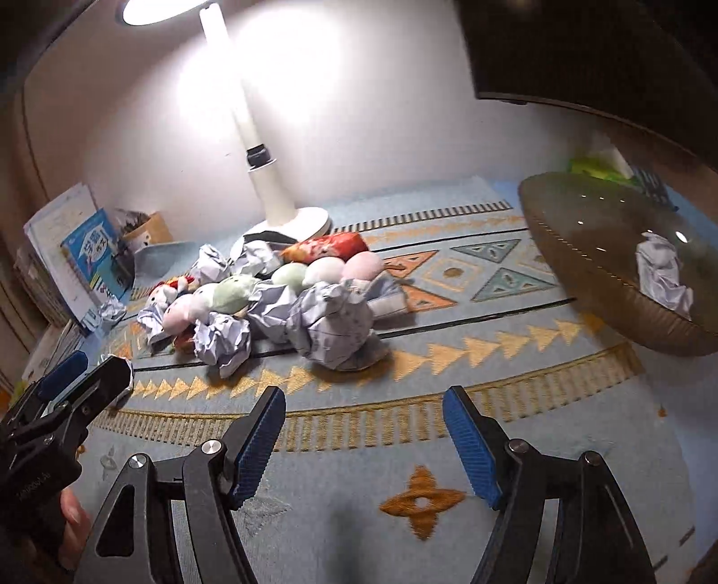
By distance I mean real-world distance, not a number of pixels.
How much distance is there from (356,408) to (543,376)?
0.126m

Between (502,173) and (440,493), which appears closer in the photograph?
(440,493)

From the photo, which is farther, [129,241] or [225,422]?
[129,241]

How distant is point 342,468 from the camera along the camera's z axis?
144 mm

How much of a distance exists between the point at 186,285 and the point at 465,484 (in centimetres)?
36.7

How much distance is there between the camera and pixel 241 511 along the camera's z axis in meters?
0.130

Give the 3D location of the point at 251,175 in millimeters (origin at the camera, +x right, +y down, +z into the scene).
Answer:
(-161, -208, 340)

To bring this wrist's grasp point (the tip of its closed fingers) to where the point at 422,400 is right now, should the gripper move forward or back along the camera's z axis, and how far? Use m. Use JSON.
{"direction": "forward", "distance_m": 0.036}

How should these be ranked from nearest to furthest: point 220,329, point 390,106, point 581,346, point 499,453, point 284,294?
point 499,453, point 581,346, point 220,329, point 284,294, point 390,106

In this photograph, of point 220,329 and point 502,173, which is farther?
point 502,173

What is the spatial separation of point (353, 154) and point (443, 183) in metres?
0.153

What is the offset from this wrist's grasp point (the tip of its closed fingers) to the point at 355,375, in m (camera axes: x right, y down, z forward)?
(-0.006, 0.003, 0.062)

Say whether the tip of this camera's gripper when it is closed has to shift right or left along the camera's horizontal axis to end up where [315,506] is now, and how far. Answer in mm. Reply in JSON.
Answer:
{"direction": "left", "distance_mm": 27}

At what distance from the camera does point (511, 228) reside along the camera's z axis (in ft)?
0.930

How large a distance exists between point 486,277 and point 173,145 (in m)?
0.548

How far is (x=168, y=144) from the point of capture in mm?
340

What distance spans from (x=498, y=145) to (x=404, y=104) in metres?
0.170

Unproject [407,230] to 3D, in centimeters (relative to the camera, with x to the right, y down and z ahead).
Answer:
(5.5, -10.9, 32.6)

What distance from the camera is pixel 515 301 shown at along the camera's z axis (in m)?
0.204

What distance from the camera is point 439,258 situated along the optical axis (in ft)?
0.883

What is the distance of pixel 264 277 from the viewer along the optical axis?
0.883 feet

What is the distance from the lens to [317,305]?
0.603ft

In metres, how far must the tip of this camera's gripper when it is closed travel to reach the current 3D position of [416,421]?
0.048

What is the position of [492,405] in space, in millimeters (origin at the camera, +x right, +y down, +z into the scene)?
(79, 53, 150)

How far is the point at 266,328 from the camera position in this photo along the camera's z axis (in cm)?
21.0

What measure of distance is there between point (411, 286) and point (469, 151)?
1.000ft

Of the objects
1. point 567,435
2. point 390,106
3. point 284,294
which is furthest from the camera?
point 390,106
